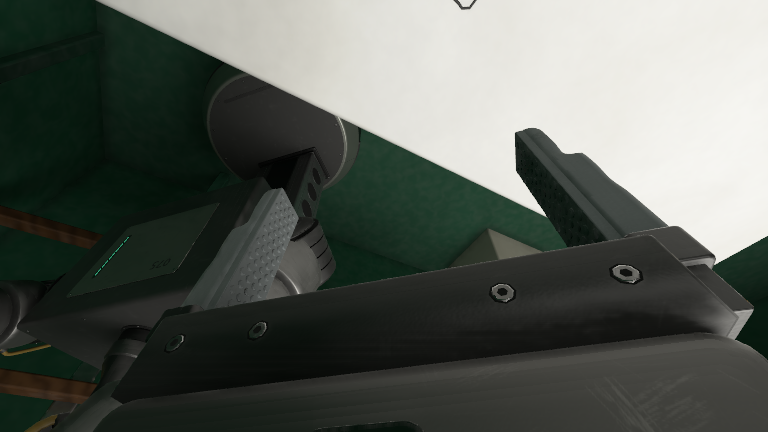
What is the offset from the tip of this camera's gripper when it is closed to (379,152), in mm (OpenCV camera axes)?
(-26, -269, 1259)

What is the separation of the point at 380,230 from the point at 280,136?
2.650ft

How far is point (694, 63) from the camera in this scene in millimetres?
474

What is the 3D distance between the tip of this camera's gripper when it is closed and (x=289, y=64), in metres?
0.412

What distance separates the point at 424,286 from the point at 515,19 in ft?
1.648

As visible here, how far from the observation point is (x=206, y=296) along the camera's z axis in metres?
0.100

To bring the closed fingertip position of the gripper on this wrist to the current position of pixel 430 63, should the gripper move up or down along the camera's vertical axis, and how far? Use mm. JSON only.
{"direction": "up", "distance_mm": 213}

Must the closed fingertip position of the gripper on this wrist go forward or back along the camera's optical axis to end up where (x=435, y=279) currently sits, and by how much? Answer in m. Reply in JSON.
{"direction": "back", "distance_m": 0.087}

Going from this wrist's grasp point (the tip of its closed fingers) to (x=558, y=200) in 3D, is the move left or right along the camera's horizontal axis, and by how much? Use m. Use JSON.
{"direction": "right", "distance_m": 0.051}

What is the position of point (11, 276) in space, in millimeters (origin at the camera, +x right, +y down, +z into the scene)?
(-1165, 189, 977)

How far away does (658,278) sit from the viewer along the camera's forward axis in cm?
5.2

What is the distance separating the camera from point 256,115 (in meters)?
1.034

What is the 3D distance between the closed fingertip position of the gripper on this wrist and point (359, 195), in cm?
142.4

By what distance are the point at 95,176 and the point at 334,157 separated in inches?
42.41

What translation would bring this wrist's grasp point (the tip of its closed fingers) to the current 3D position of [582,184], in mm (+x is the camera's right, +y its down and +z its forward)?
(55, 8, -56)

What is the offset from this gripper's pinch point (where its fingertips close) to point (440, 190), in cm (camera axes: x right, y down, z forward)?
(27.4, -10.8, 139.8)

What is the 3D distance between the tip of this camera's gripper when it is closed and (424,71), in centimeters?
39.1

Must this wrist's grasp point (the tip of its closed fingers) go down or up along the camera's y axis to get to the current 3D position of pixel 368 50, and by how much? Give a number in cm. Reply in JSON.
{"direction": "up", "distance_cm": 22.6}

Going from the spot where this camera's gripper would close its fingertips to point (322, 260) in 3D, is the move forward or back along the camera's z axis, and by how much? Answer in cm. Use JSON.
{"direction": "forward", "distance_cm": 32.6}

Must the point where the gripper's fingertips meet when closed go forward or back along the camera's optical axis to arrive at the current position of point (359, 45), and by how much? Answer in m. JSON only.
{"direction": "forward", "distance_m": 0.305}
